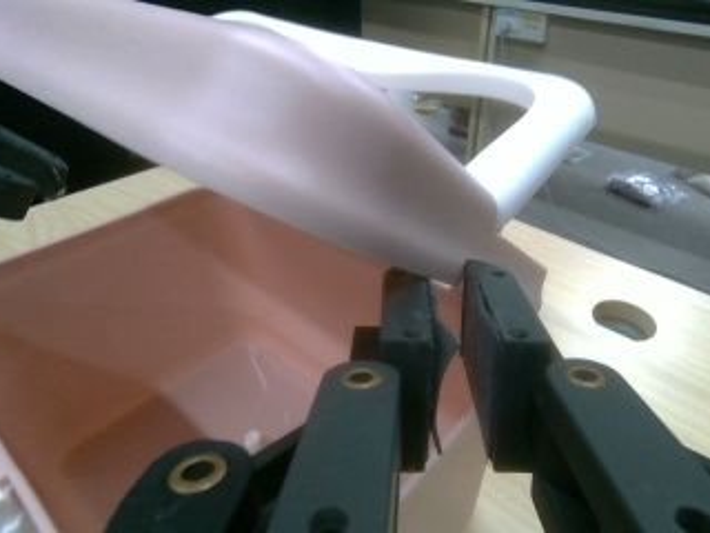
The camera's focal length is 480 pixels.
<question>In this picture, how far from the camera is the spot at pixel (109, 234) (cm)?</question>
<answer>about 27.1 cm</answer>
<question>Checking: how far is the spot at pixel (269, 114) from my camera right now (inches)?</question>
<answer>about 3.3 in</answer>
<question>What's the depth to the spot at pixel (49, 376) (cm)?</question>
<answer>about 27.5 cm</answer>
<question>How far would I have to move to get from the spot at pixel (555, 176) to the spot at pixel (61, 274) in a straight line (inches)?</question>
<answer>about 80.6 in</answer>
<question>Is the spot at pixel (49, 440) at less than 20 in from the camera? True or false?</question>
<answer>true</answer>
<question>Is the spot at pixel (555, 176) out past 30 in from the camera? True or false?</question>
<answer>true</answer>
